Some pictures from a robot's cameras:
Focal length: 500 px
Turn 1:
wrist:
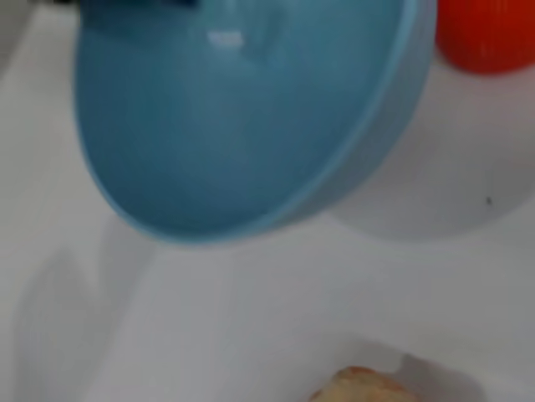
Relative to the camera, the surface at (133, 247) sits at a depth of 0.351 m.
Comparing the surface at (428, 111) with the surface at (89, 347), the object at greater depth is the surface at (89, 347).
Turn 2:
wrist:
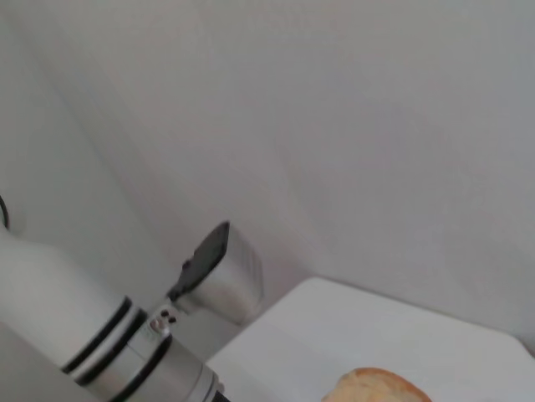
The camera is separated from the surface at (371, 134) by 0.533 m.
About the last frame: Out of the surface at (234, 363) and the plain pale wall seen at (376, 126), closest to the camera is the plain pale wall seen at (376, 126).
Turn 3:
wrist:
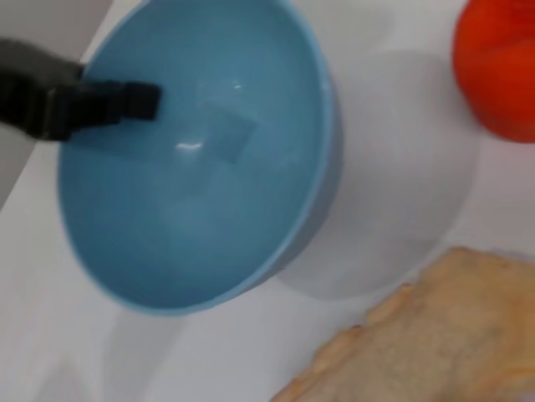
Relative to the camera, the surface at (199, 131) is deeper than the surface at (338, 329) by 0.051 m.
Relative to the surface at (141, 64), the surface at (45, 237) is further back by 0.199 m.
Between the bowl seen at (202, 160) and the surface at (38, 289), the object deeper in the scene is the surface at (38, 289).
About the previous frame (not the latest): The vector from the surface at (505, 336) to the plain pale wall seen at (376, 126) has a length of 0.262 m.
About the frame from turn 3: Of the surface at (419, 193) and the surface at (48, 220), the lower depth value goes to the surface at (419, 193).
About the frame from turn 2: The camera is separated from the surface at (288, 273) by 0.918 m.
